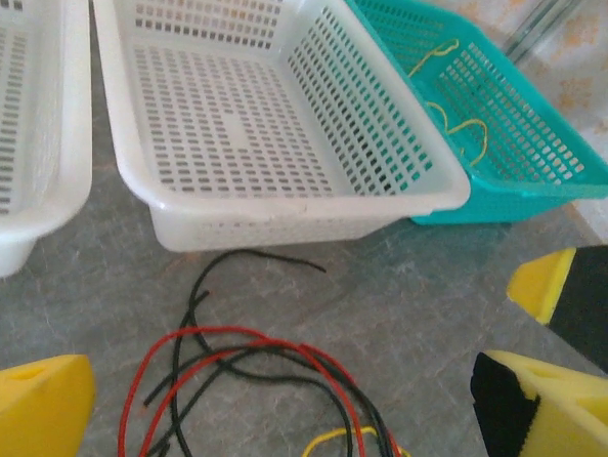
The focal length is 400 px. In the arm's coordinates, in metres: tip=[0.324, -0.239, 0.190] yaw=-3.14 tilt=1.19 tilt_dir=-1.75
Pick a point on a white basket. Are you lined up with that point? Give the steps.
White basket: at (267, 128)
Spot straight below the gripper: below the image
Gap right in the image: about 0.055 m
Gap up in the image: about 0.318 m
Image right, in the arm's axes = (cos(yaw), sin(yaw)) = (cos(-3.14), sin(-3.14)) = (-1.000, -0.002)
Image up, in the arm's axes = (-sin(yaw), cos(yaw)) = (0.002, -1.000)
Move = gap right * image right + gap up * image up = 0.055 * (-1.000, -0.002) + 0.318 * (0.002, -1.000) = (-0.054, -0.318) m
Goal = tip + move = (0.324, -0.239) + (-0.054, -0.318) = (0.270, -0.557) m
Distance to move = sqrt((-0.054)^2 + (-0.318)^2) = 0.323 m
Lined up (within 0.02 m)? 0.323 >= 0.02, so no
